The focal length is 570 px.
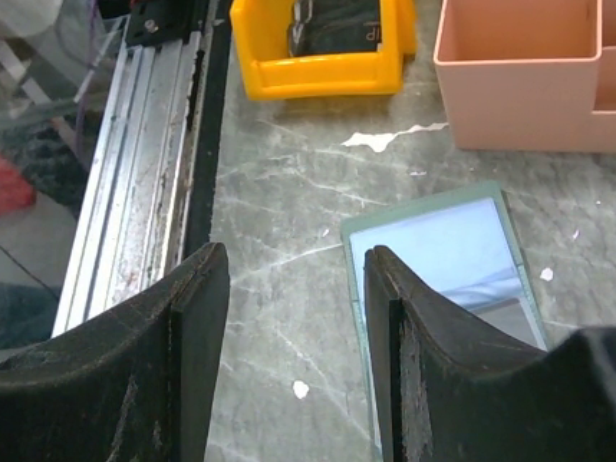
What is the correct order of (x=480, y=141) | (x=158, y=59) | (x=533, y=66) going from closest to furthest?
(x=533, y=66) < (x=480, y=141) < (x=158, y=59)

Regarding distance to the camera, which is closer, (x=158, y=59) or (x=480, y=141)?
(x=480, y=141)

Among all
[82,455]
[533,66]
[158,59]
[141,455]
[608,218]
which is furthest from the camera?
[158,59]

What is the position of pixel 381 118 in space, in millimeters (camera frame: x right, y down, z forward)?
(54, -83, 409)

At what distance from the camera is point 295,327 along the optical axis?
0.364 metres

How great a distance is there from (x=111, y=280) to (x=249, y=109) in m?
0.171

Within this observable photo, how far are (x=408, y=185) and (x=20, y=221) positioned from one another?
35.1 cm

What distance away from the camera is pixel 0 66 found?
2.056ft

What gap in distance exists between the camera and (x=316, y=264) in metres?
0.378

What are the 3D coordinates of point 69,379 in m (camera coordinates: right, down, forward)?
(-0.028, 0.017, 0.068)

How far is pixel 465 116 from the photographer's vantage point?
33.9 centimetres

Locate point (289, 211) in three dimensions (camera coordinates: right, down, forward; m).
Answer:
(-0.013, -0.014, 0.403)

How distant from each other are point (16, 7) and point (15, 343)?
440 mm

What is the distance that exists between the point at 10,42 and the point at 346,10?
42.8cm

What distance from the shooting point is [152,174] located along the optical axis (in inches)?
18.21

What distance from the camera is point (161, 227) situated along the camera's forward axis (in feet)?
1.429

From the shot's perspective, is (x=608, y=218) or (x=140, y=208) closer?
(x=608, y=218)

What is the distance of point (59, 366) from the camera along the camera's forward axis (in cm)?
7.7

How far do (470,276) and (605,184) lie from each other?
0.334 ft

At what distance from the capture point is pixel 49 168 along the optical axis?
52.4 cm

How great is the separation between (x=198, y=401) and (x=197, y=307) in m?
0.021

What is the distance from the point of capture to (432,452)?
0.261 ft
